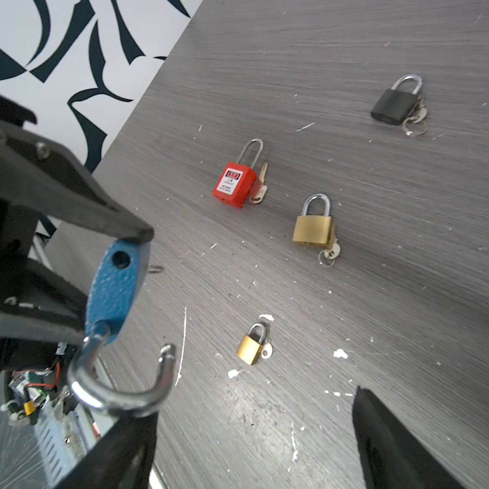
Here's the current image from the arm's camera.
Q1. If the left and right halves of the photo were swapped, would the shackle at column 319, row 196 end up in the left half?
(A) yes (B) no
A1. A

Q2. To put a marker next to the red padlock at column 232, row 189 on the side farthest from the shackle, should it go on the right or left of the red padlock at column 232, row 189 in the photo?
(A) left (B) right
A2. A

Q3. Annotating this image, I draw a line starting at the gripper and ending at the larger brass padlock at column 313, row 226. Does it head left or right?
(A) right (B) left
A3. A

Q4. If a scanner swept across the photo starting from its left edge, which would it reach first, the larger brass padlock at column 313, row 226 or the red padlock at column 232, row 189?
(A) the red padlock (B) the larger brass padlock
A4. A

Q5. Discarding the one that sits higher in the picture, which of the black padlock at column 395, row 106 or the shackle is kept?
(A) the black padlock (B) the shackle
A5. B

